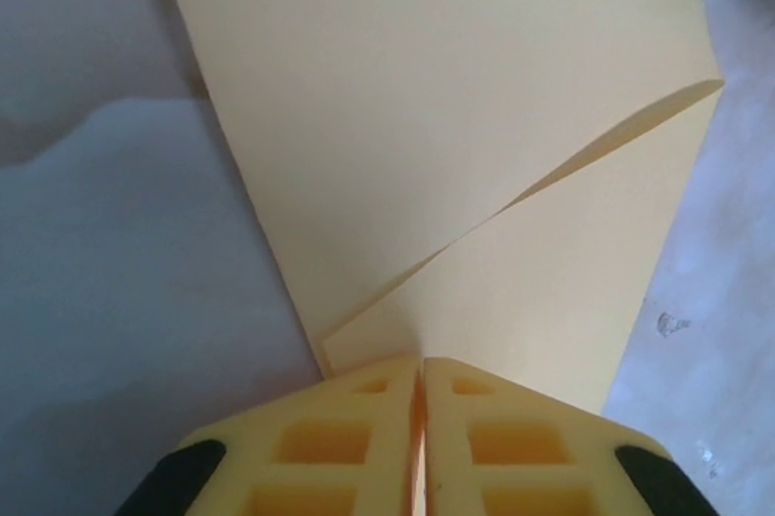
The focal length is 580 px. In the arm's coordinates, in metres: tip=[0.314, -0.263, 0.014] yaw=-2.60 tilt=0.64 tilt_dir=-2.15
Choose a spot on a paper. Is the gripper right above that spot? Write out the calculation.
Paper: at (430, 2)
Where the gripper would land: (415, 380)
Offset right in the picture: about 0.002 m
Offset up in the picture: about 0.060 m
Picture right, in the arm's axes = (cos(yaw), sin(yaw)) = (cos(-2.60), sin(-2.60)) = (-0.857, -0.516)
Picture up, in the arm's axes = (-sin(yaw), cos(yaw)) = (0.516, -0.857)
Move = offset right * picture right + offset up * picture up = 0.002 * (-0.857, -0.516) + 0.060 * (0.516, -0.857) = (0.029, -0.052) m
Target = tip + move = (0.314, -0.263) + (0.029, -0.052) = (0.343, -0.315) m
Length of the move = sqrt(0.029^2 + (-0.052)^2) = 0.060 m
Lined up (within 0.02 m)? 0.060 >= 0.02, so no
